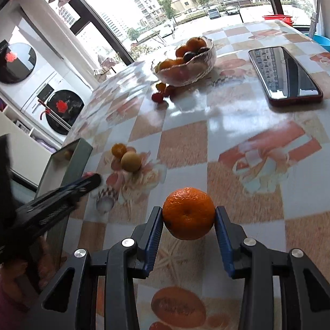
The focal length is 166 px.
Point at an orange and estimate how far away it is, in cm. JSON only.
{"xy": [188, 213], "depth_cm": 10.4}
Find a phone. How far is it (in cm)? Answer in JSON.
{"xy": [285, 74], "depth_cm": 16.7}
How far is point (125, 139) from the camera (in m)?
0.25
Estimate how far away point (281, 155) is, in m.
0.13
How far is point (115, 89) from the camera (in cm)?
43.6
